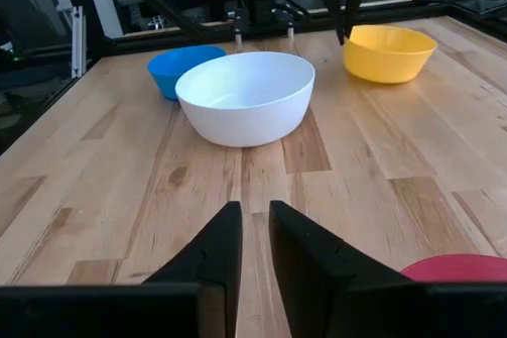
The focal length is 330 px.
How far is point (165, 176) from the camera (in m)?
0.339
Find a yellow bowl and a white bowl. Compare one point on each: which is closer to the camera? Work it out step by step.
Yellow bowl: pixel (395, 53), depth ≈ 39.3 cm
White bowl: pixel (245, 91), depth ≈ 43.7 cm
Depths: 39.3 < 43.7
Closer: yellow bowl
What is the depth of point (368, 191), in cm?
28.2
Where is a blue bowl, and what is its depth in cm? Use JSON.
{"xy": [171, 64], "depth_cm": 50.2}
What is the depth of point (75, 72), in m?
0.649
